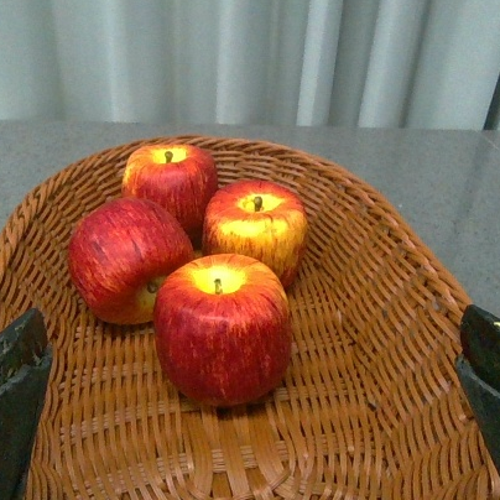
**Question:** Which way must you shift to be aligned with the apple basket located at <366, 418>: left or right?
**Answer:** Pretty sure it's right.

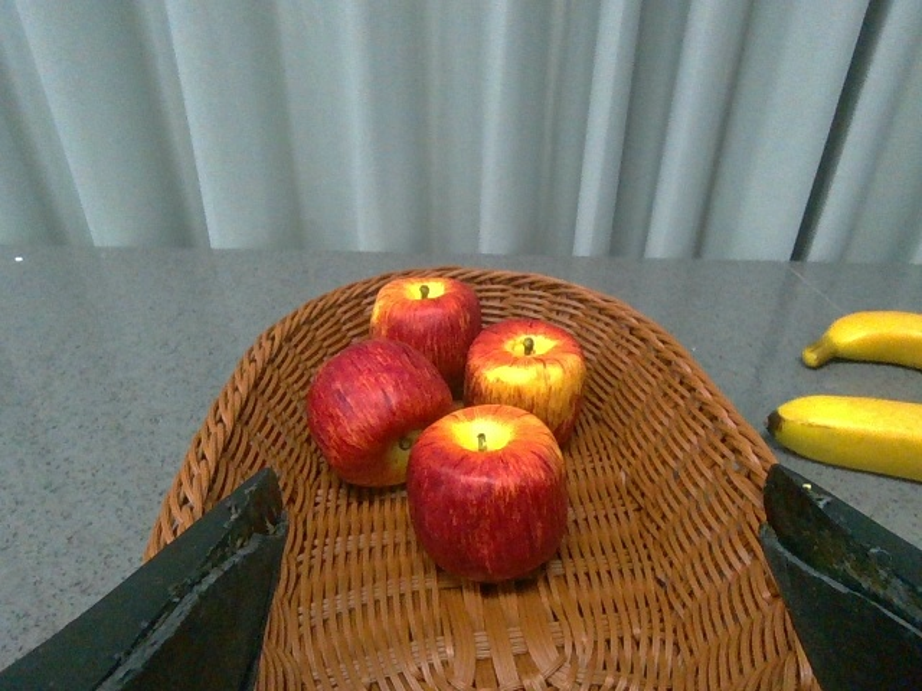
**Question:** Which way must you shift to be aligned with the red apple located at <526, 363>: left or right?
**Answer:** Pretty sure it's right.

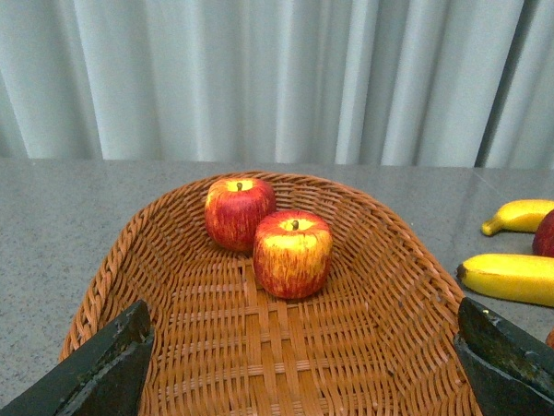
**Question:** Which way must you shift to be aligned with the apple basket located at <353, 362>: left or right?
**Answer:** Pretty sure it's right.

